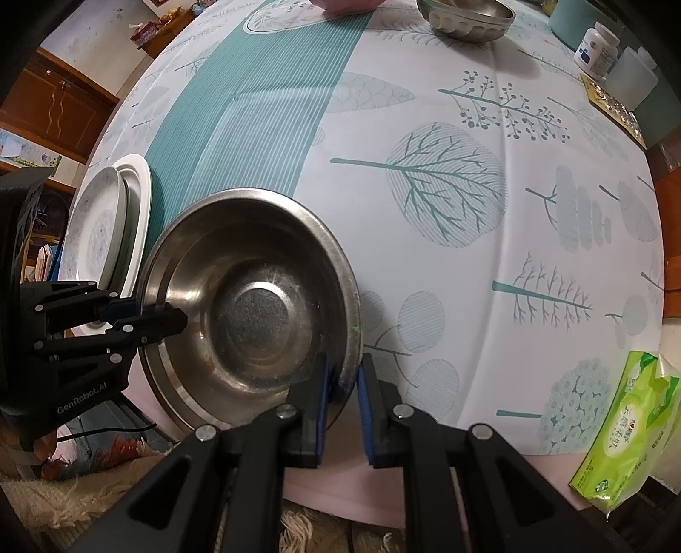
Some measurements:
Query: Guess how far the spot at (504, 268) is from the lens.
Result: 5.6 in
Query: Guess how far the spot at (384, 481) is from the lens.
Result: 5.7 in
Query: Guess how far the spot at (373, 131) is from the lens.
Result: 6.4 in
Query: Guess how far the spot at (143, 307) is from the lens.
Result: 5.3 in
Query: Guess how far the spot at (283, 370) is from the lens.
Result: 6.2 in
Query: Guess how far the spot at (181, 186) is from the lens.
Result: 7.6 in
